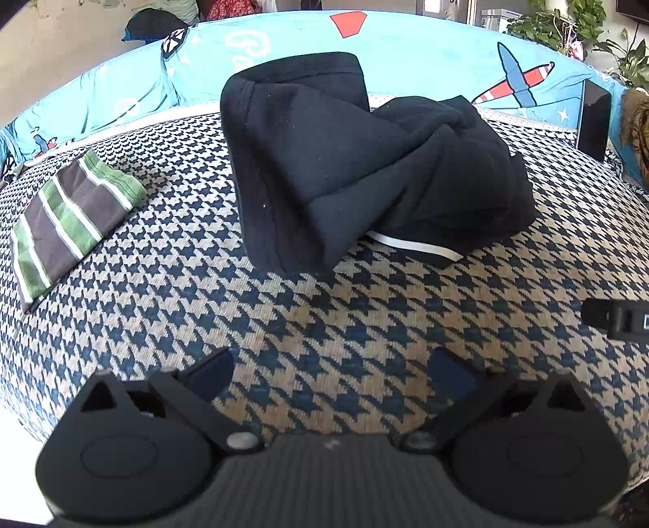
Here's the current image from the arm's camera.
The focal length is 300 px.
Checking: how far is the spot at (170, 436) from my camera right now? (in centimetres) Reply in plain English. The spot at (170, 436) appears at a camera distance of 5.6 cm.
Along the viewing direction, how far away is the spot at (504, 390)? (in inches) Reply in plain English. In camera coordinates, the spot at (504, 390) has a depth of 3.0 in.
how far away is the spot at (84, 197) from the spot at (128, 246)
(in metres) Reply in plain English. A straight line from the spot at (128, 246) to the spot at (84, 197) would be 0.119 m long.
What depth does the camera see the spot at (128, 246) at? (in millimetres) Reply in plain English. Looking through the camera, the spot at (128, 246) is about 255 mm away.
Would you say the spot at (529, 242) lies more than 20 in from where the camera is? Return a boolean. false
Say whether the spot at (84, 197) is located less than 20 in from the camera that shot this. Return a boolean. true
